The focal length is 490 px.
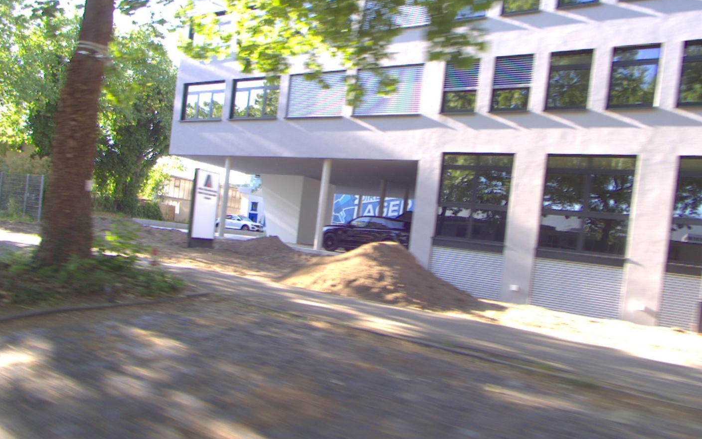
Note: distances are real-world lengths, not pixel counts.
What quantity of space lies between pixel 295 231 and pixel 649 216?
17901 millimetres

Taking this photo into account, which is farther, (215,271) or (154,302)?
(215,271)

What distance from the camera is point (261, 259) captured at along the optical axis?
1602cm

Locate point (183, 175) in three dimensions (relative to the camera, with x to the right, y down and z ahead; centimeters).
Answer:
(-2155, -535, 6313)

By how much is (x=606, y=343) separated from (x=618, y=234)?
8.48 m

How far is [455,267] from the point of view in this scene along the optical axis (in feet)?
58.2

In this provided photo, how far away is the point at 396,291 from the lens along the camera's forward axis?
10.00 meters

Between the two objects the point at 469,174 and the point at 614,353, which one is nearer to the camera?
the point at 614,353

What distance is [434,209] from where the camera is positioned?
18.2 m

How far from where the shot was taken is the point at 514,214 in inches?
662

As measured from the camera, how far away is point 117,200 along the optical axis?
183ft

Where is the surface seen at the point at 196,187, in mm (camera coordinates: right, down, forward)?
(-5701, -1108, 18021)

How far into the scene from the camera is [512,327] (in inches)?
321

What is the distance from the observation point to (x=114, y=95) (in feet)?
32.7

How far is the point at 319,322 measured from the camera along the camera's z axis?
6994mm

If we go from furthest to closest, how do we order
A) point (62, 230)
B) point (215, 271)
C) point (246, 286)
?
1. point (215, 271)
2. point (246, 286)
3. point (62, 230)

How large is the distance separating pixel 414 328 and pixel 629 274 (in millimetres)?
10881

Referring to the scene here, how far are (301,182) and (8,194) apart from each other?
49.1 feet

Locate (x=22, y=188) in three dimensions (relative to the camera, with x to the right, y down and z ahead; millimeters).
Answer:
(-16014, -1442, 23662)

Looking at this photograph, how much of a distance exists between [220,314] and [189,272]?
3.68m

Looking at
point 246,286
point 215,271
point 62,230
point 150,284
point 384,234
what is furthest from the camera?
point 384,234

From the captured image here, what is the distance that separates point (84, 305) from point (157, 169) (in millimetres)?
59710

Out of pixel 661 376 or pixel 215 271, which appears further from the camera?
pixel 215 271
